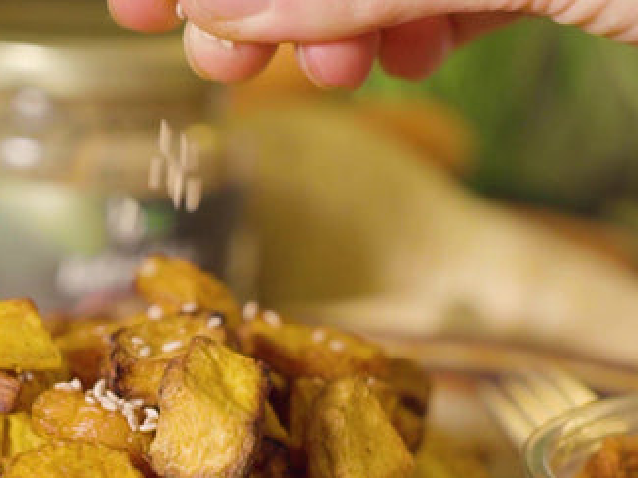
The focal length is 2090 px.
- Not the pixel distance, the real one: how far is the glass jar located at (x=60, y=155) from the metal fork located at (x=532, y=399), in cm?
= 13.2
